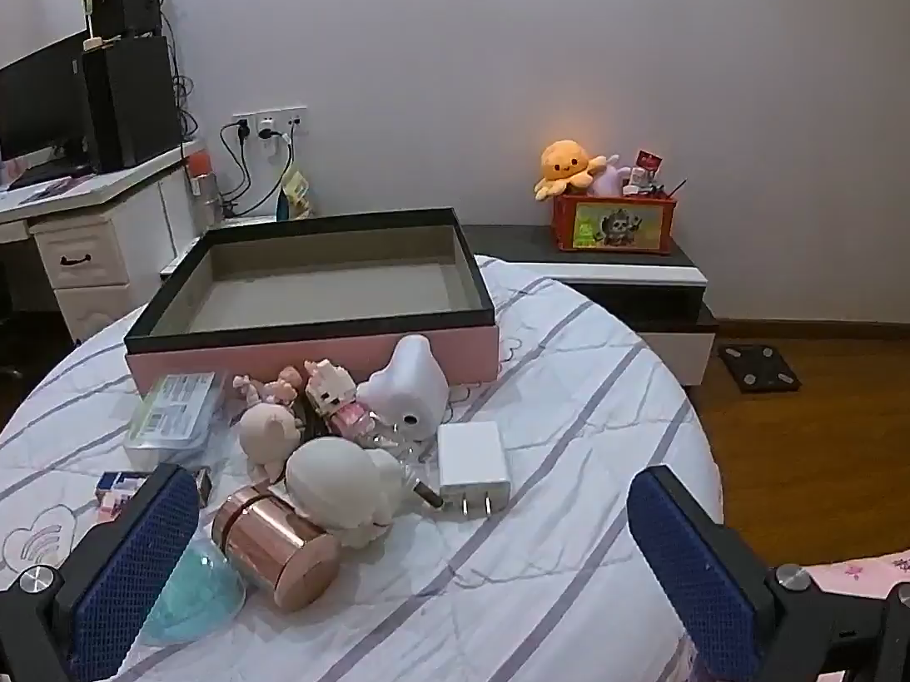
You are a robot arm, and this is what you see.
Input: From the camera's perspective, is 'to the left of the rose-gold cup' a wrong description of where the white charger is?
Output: Yes
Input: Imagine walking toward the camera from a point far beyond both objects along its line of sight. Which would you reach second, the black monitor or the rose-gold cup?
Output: The rose-gold cup
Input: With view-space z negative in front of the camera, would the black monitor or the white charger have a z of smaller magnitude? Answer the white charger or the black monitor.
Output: The white charger
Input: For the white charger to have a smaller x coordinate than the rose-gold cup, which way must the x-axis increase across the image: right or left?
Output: Left
